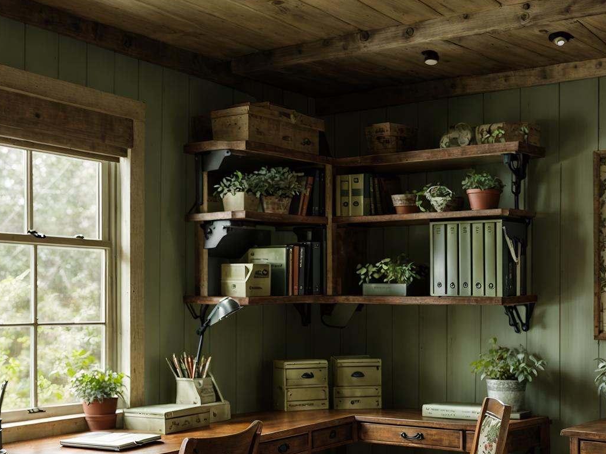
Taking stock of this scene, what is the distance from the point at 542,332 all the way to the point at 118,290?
2.14 meters

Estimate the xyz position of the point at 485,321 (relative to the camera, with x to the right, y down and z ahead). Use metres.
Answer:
(0.97, 0.50, 4.58)

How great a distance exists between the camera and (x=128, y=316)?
3851 millimetres

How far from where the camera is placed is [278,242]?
189 inches

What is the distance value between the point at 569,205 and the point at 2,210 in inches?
107

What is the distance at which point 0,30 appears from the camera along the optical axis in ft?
11.1

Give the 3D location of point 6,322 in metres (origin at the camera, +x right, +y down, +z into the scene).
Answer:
(-1.20, 0.39, 3.44)

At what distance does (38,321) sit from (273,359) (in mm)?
1551

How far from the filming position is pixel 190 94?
428 cm

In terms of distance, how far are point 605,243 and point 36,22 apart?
9.24ft

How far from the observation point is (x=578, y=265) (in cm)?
432

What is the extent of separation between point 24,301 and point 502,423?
6.54 ft

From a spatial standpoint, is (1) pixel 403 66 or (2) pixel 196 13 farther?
(1) pixel 403 66

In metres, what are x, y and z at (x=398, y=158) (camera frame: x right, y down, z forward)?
(0.49, -0.35, 4.44)

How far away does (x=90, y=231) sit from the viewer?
151 inches

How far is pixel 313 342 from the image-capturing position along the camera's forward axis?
5095mm

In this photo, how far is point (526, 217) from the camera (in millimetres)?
4241

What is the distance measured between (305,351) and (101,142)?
1.90 meters

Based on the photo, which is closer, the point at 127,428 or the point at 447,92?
the point at 127,428

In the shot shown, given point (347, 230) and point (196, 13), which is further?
point (347, 230)

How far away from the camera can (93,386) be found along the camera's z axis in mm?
3587
